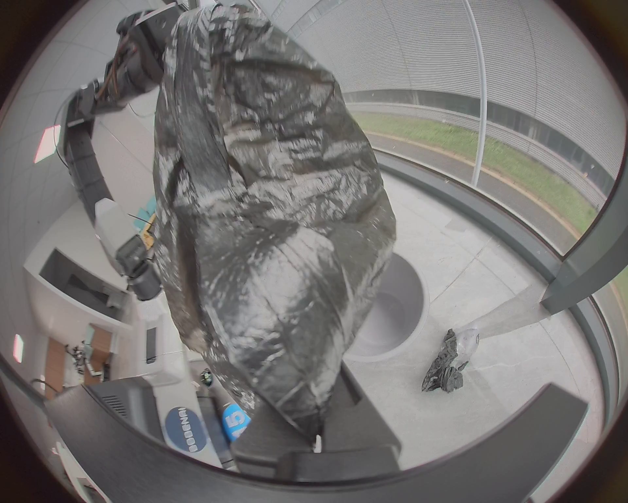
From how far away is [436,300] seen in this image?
0.402 metres

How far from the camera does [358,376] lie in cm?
40.7
